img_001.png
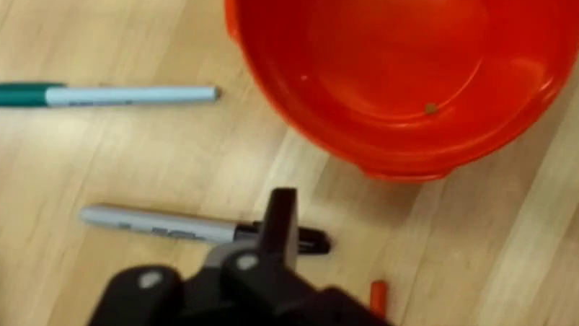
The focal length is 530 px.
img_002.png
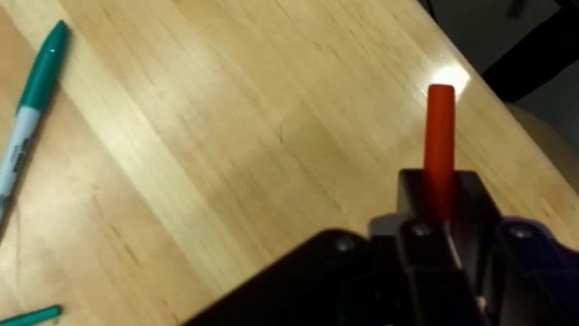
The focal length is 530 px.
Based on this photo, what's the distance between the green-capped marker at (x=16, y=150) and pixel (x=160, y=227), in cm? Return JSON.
{"answer_cm": 8.6}
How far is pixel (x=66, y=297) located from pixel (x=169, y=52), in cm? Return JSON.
{"answer_cm": 14.7}
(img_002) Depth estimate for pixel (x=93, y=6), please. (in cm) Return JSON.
{"answer_cm": 32.8}
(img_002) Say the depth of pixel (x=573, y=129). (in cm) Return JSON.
{"answer_cm": 145.9}
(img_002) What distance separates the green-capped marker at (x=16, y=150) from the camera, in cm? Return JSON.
{"answer_cm": 30.2}
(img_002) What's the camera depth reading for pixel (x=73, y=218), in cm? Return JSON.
{"answer_cm": 30.5}
